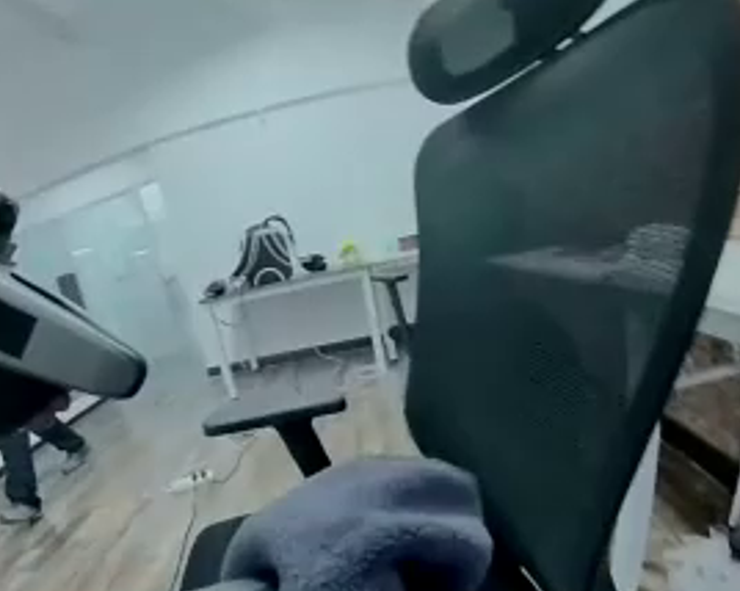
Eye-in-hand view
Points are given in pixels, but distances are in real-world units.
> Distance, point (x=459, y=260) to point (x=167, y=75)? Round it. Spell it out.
Twelve feet
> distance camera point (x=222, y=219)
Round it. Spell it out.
Eleven feet
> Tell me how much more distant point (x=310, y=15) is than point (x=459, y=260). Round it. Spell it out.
Eight feet
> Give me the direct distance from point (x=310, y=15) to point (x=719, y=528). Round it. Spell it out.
Twelve feet
